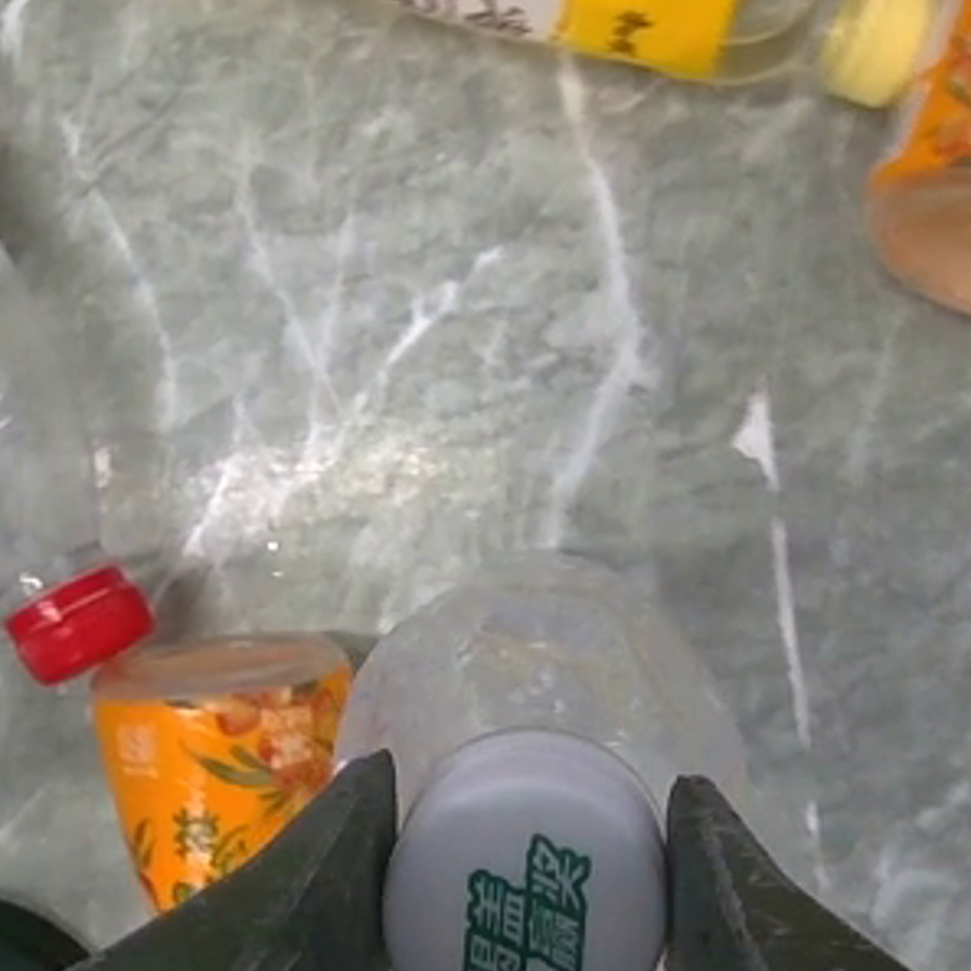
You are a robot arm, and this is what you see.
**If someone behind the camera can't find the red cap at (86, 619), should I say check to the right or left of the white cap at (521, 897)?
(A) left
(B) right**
(A) left

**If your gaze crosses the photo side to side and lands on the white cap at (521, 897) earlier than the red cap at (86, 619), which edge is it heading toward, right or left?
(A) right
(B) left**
(B) left

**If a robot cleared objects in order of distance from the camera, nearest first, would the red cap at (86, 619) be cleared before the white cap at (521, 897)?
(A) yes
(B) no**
(B) no

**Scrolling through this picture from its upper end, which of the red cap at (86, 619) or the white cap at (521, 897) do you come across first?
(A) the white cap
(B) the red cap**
(B) the red cap

